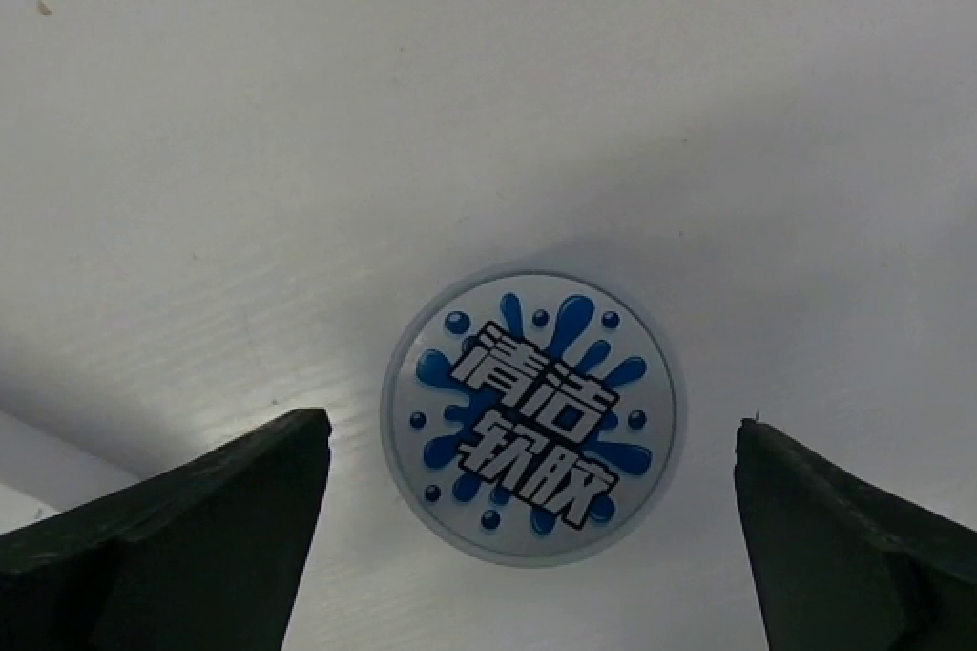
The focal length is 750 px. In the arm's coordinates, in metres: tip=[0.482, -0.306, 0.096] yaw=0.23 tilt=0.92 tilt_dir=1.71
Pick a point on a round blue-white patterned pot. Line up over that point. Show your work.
Round blue-white patterned pot: pixel (531, 415)
Going straight down, the gripper lands at: (525, 432)
Gap right in the picture ≈ 0.001 m
Gap up in the picture ≈ 0.004 m
Picture right, in the arm's axes = (cos(yaw), sin(yaw)) = (cos(0.23), sin(0.23)) = (0.974, 0.228)
Picture up, in the arm's axes = (-sin(yaw), cos(yaw)) = (-0.228, 0.974)
Move = gap right × picture right + gap up × picture up = 0.001 × (0.974, 0.228) + 0.004 × (-0.228, 0.974) = (0.000, 0.004) m
Target = tip + move = (0.482, -0.306) + (0.000, 0.004) = (0.482, -0.302) m
Length of the move = √(0.000² + 0.004²) = 0.004 m
Lined up to begin with (within 0.02 m)? 0.004 < 0.02, so yes
